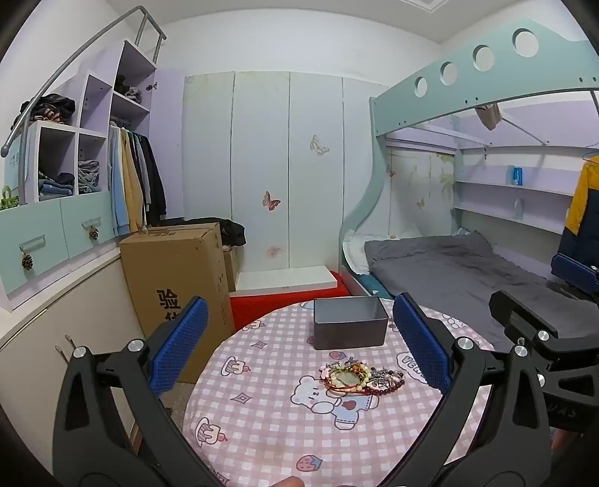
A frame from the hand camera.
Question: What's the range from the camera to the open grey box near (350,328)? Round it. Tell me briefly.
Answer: About 0.4 meters from the camera.

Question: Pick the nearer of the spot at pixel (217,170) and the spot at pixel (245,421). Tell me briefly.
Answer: Going with the spot at pixel (245,421).

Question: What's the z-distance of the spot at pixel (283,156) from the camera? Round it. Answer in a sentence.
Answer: I'd say 1.5 meters.

